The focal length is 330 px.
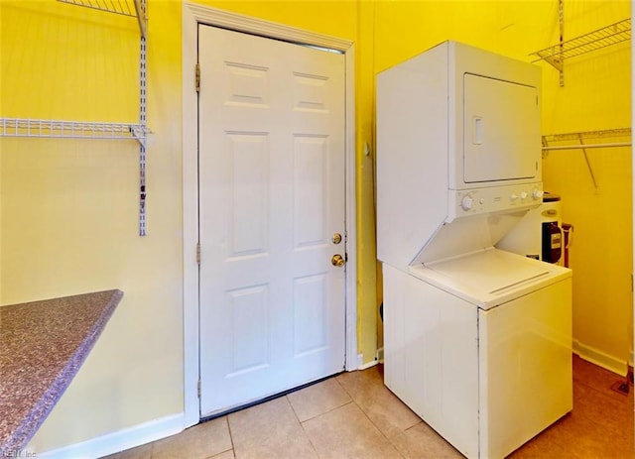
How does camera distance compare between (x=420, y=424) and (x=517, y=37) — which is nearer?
(x=420, y=424)

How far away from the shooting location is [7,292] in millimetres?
1345

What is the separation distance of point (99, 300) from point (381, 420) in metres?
1.53

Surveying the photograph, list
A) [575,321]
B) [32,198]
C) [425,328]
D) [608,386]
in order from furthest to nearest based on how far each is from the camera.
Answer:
[575,321], [608,386], [425,328], [32,198]

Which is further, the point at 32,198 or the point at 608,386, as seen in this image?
the point at 608,386

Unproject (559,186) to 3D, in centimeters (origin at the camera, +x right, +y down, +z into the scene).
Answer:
(183, -32, 247)

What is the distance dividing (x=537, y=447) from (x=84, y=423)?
216cm

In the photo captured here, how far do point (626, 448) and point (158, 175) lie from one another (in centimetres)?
261

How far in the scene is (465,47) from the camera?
1.44 m

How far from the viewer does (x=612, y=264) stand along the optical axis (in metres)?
2.21

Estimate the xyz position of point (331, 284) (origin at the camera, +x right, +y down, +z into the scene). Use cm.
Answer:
(9, 36, 212)

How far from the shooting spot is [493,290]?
4.76 ft

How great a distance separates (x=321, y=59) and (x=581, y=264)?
2.33 meters

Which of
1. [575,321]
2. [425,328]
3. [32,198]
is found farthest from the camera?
[575,321]

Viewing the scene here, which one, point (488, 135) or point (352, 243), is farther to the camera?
point (352, 243)

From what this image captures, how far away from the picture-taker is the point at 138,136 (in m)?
1.47

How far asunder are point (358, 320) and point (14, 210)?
190cm

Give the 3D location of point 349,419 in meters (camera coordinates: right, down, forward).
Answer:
(0.18, 1.05, 1.79)

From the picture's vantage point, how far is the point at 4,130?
130 centimetres

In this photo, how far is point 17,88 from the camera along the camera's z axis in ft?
4.31

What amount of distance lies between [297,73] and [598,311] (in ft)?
8.54

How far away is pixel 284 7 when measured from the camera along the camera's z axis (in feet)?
5.97

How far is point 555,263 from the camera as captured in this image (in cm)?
212
